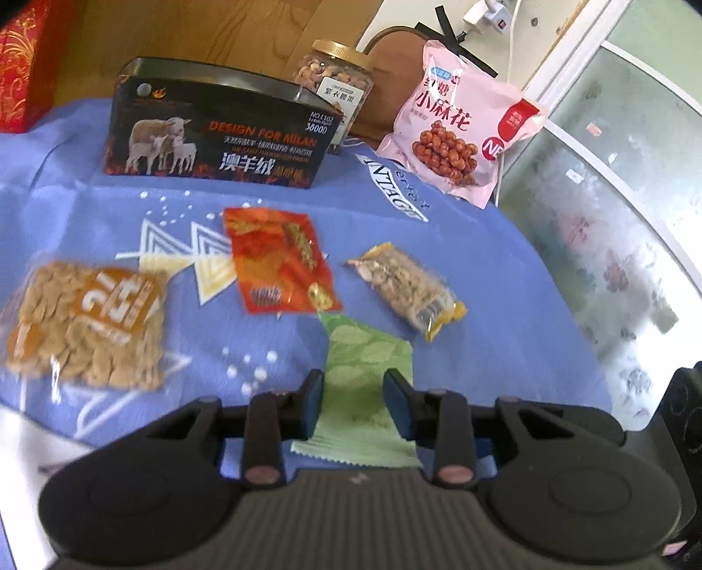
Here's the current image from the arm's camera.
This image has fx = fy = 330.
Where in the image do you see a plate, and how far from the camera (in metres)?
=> I can't tell, because I don't see any plate.
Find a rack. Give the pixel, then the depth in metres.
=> I can't tell, because I don't see any rack.
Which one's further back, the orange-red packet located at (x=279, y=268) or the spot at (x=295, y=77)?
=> the spot at (x=295, y=77)
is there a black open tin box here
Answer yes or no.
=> yes
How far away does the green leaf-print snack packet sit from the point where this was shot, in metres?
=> 0.171 m
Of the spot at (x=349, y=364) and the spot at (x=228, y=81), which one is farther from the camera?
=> the spot at (x=228, y=81)
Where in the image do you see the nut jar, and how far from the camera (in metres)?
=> (x=334, y=83), 0.347 m
